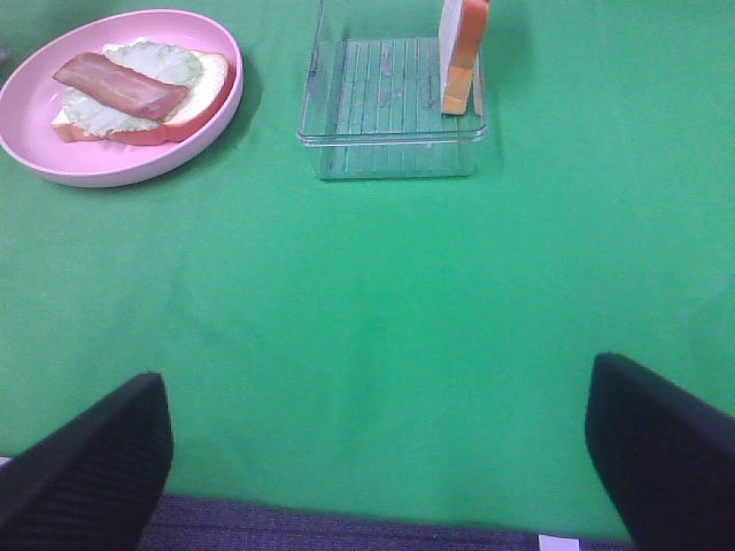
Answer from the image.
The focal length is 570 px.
Query: Which side edge of the image, left or right, would the plate at (x=106, y=163) reach if pushed sideways along the longest route out?
Result: right
Query: If the gripper moved sideways into the bacon, which side of the gripper, left or right, would trail behind the contact, as the camera sees it?
Result: right
